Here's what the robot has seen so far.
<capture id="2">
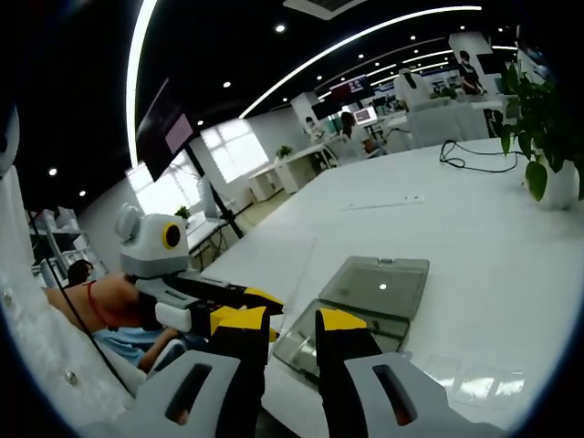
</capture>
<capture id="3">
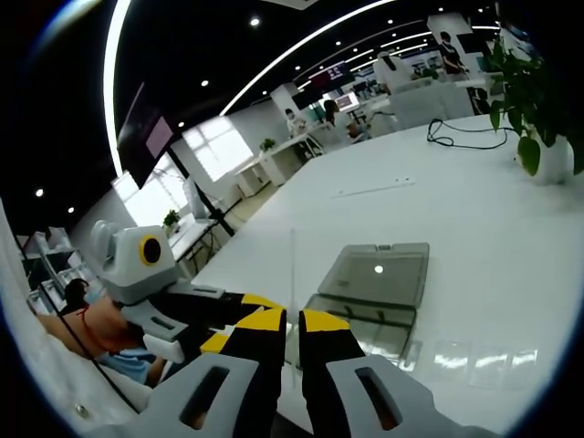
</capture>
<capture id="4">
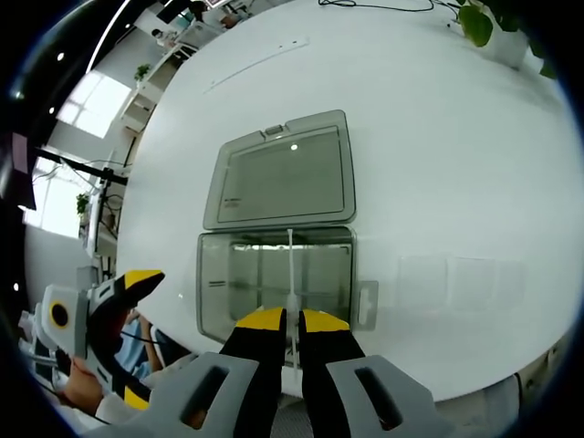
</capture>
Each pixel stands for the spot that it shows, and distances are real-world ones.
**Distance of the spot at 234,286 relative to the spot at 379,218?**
~18.1 cm

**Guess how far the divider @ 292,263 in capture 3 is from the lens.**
~46.2 cm

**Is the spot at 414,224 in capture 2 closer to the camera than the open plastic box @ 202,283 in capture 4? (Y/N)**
N

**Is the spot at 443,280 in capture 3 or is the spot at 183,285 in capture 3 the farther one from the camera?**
the spot at 443,280 in capture 3

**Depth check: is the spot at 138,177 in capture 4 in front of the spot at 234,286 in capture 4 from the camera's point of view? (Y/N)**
N

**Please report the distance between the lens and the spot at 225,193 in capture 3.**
~511.5 cm

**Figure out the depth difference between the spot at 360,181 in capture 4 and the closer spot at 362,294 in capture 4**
~6.0 cm

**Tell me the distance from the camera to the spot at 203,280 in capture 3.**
~66.3 cm

